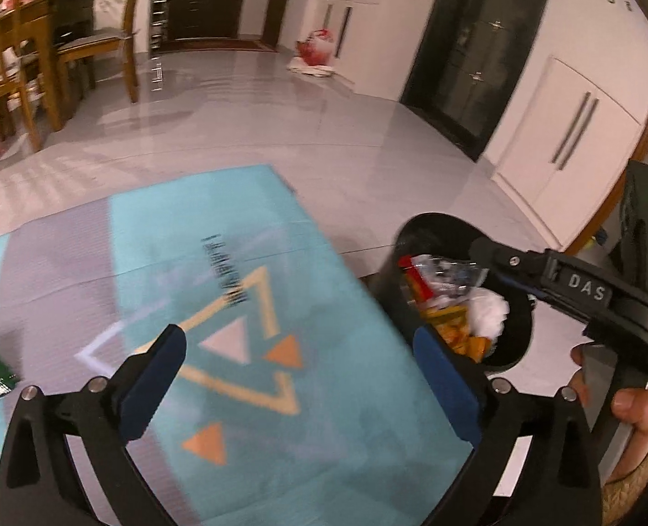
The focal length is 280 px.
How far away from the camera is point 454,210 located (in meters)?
1.085

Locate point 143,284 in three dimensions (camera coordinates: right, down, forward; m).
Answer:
(-0.166, 0.022, 0.221)

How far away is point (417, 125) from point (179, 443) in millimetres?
2057

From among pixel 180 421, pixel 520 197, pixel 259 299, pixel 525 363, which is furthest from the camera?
pixel 520 197

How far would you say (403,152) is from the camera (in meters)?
1.311

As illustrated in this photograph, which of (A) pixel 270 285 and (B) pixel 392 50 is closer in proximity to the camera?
(A) pixel 270 285

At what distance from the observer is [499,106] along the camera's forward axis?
1.277 metres

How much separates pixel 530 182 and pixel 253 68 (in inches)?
84.61

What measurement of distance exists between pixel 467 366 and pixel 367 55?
2201 millimetres

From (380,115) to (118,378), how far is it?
1.901m

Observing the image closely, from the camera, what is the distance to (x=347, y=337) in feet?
0.803

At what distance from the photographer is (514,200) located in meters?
1.382

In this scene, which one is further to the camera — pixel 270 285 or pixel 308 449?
pixel 270 285

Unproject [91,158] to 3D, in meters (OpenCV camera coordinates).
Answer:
(-0.890, -0.397, 0.745)

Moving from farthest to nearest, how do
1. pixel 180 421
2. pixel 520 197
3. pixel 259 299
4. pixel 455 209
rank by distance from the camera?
pixel 520 197
pixel 455 209
pixel 259 299
pixel 180 421

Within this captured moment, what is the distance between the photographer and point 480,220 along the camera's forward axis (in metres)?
1.109

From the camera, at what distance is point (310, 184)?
0.923m

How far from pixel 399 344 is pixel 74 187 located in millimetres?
1039

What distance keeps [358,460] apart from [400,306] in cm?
14.1

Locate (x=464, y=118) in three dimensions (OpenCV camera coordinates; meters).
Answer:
(1.130, -1.107, 1.789)

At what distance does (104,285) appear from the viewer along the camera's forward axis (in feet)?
0.672

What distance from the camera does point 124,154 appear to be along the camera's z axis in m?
0.803

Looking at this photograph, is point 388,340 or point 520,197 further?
point 520,197
